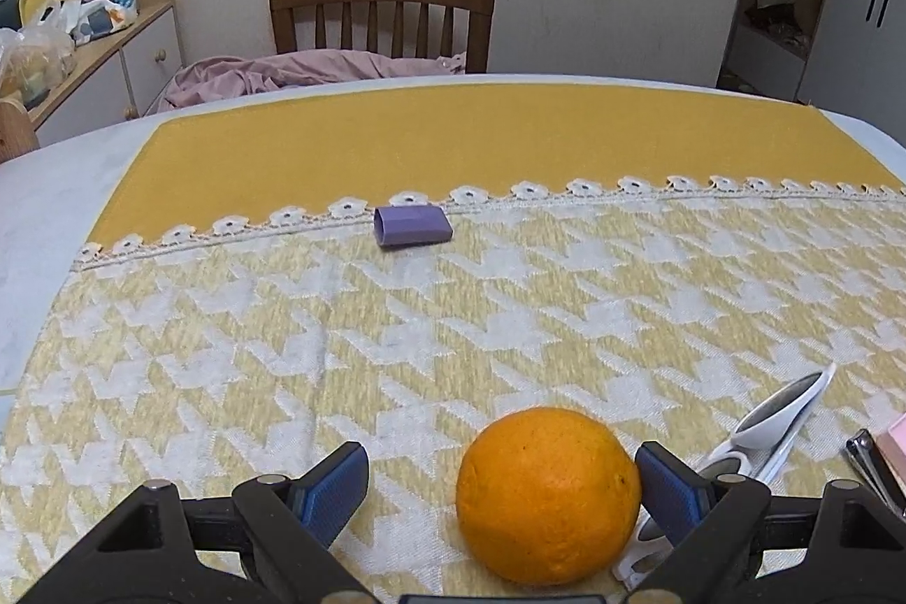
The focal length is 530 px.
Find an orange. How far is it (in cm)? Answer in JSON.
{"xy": [549, 496], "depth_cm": 12.8}
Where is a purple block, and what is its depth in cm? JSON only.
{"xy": [413, 225], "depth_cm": 25.6}
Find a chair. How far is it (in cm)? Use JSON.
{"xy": [382, 17], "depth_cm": 87.8}
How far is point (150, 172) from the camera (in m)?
0.31
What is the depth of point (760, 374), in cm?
22.3
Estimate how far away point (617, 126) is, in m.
0.38
